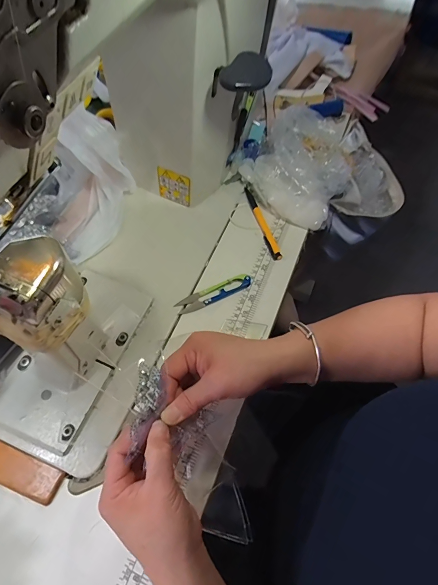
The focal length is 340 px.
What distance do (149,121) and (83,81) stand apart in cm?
22.6

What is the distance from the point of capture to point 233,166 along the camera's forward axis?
0.536 meters

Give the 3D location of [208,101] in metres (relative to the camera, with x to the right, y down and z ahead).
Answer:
(-0.012, -0.212, 0.380)

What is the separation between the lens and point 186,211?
518mm

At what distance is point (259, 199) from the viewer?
51.6 centimetres

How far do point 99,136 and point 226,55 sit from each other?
0.165m

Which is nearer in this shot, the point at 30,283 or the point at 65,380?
the point at 30,283

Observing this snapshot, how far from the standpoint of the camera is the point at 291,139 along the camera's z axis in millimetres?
448

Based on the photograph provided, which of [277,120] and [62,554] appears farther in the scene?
[277,120]

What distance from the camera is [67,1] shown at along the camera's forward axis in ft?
0.483

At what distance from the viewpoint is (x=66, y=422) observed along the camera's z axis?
36.6 centimetres

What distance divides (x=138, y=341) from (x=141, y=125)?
263mm

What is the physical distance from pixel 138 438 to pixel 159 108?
1.132 feet

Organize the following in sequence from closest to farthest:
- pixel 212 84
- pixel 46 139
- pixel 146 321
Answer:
pixel 46 139, pixel 212 84, pixel 146 321

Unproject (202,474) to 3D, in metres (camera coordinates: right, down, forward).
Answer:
(-0.017, 0.188, 0.354)

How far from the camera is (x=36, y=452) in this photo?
35.9cm

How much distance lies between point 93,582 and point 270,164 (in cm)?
52.8

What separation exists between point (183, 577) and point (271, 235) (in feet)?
1.291

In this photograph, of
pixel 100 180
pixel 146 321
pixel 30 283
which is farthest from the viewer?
pixel 100 180

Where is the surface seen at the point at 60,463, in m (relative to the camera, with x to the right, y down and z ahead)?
(-0.165, 0.178, 0.356)

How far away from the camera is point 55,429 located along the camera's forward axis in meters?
0.362

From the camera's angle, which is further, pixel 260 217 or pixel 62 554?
pixel 260 217

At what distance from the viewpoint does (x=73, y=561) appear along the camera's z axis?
320 millimetres
